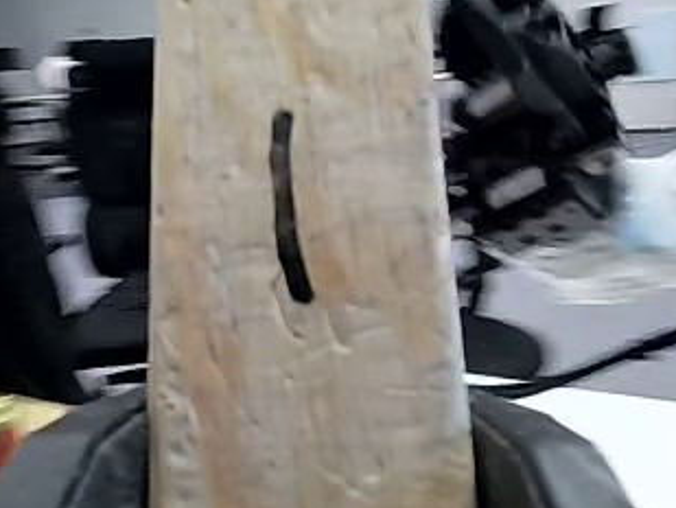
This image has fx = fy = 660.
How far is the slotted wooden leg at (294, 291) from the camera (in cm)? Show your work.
Real size ≈ 3.8 cm
Endpoints: (152, 291), (453, 291)
Size in pixels = 453 - 152 = 301 px
Depth = focal length * real size / size in pixels = 660 * 3.8 / 301 = 8.3 cm
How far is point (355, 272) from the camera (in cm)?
8.1
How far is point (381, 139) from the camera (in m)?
0.085
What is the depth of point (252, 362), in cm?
8.1
